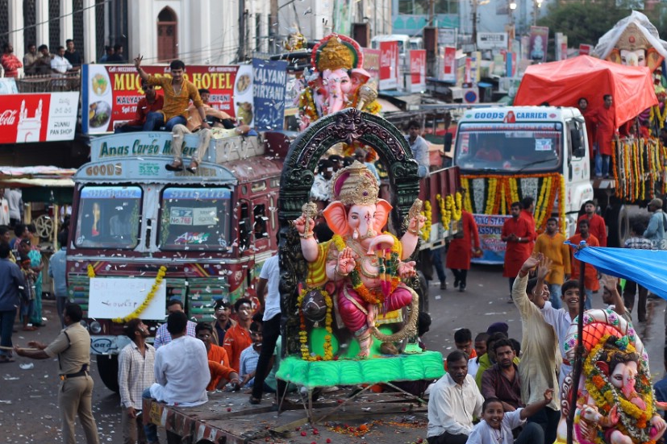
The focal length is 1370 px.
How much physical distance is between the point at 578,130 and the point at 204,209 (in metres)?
9.36

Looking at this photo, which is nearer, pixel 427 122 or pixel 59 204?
pixel 59 204

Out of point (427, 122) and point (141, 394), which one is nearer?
point (141, 394)

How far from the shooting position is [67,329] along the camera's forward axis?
12571mm

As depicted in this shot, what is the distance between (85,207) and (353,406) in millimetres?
5922

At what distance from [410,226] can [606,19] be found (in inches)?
2724

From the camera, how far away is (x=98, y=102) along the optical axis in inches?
1156

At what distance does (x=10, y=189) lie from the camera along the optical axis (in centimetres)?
2333

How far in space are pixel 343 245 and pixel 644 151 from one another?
50.1 ft

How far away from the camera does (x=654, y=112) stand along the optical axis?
27.0m

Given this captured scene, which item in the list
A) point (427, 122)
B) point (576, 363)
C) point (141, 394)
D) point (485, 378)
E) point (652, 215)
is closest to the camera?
point (576, 363)

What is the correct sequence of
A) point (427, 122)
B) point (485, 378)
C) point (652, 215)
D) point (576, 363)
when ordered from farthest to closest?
point (427, 122), point (652, 215), point (485, 378), point (576, 363)

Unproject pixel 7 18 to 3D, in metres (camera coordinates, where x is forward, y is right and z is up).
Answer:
(38.57, -9.13, 5.70)

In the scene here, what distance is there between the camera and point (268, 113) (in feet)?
65.5

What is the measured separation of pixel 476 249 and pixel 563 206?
5.72ft

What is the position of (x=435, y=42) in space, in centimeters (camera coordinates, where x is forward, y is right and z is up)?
(5696, 426, 748)

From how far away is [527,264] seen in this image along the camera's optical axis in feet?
33.5

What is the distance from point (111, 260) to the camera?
50.1 feet

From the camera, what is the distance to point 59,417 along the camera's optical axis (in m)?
14.7

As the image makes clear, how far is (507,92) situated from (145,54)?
51.5 ft

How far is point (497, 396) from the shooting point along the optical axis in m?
10.1

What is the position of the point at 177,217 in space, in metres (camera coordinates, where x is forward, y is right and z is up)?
(15.32, -1.74, 0.05)

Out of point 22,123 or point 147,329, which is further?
point 22,123
